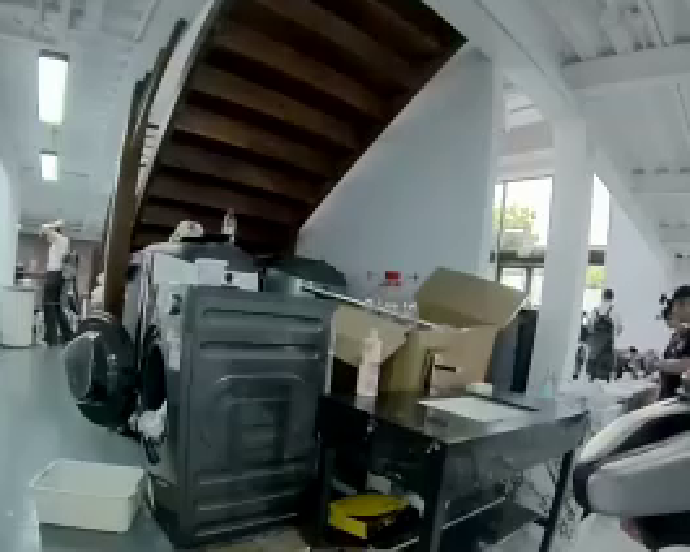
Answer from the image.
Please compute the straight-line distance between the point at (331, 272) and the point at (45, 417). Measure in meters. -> 2.05 metres
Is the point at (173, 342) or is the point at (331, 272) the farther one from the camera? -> the point at (331, 272)
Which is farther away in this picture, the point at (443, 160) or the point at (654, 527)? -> the point at (443, 160)
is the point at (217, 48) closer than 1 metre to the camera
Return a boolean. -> false
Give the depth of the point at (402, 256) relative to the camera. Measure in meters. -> 2.45 metres
